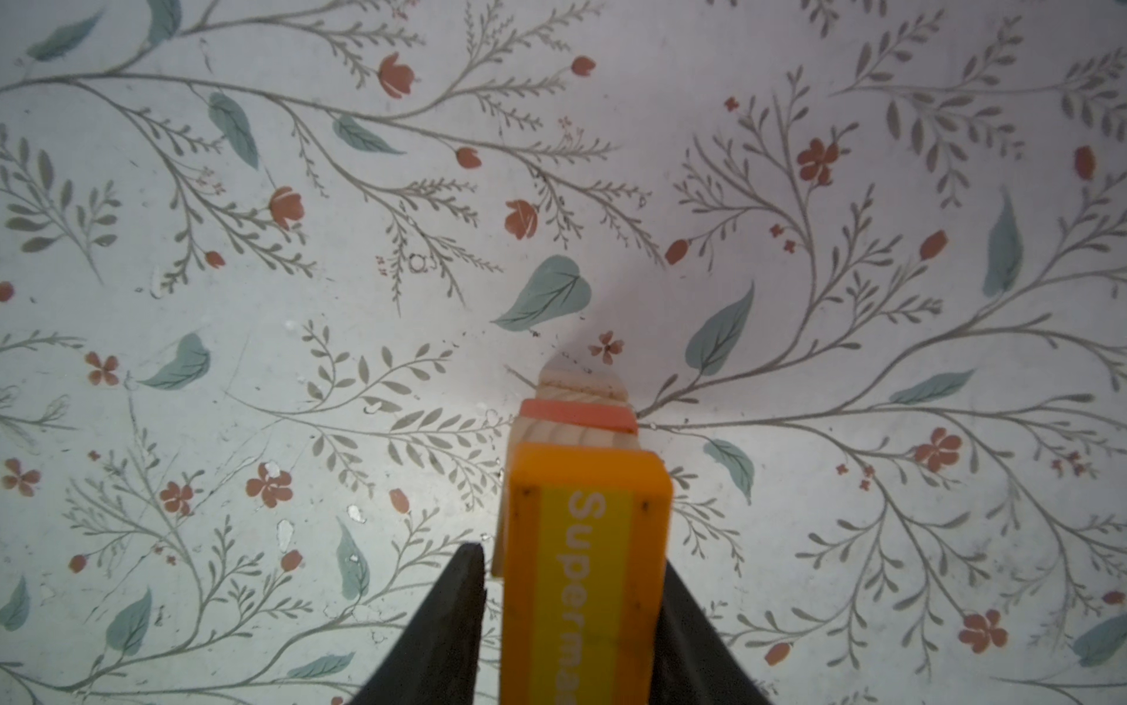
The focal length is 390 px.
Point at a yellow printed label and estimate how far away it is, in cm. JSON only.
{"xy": [584, 520], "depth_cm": 6.6}
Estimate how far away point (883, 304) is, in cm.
13.4
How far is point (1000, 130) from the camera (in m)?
0.125
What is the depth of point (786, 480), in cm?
14.4
